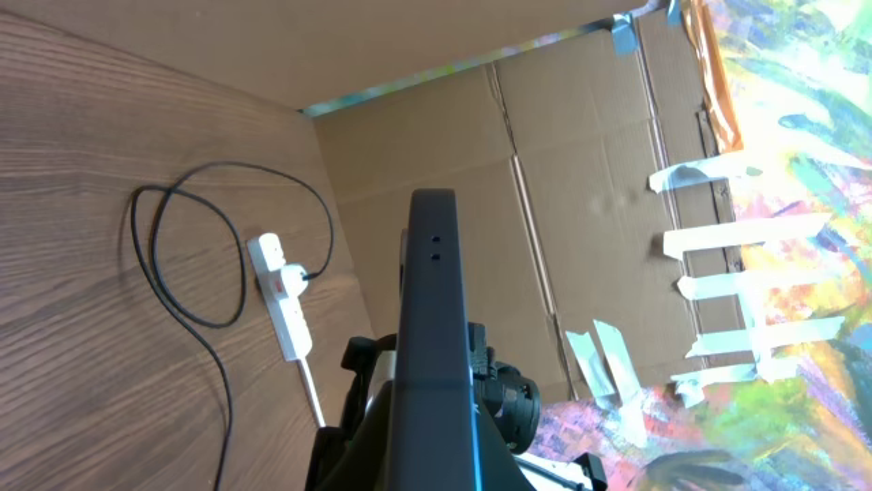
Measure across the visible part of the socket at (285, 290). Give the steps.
Physical size ≈ 20.7 cm
Edges: (266, 234), (308, 354)
Size in pixels = sqrt((308 - 266)^2 + (354 - 234)^2) = 127 px
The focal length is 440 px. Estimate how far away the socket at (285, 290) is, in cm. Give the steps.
Depth = focal length * physical size / size in pixels = 440 * 20.7 / 127 = 71.7 cm
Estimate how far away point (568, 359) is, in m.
1.049
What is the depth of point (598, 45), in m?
0.944
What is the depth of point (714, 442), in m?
1.037
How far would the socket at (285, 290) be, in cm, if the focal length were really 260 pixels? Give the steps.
Depth = focal length * physical size / size in pixels = 260 * 20.7 / 127 = 42.4 cm
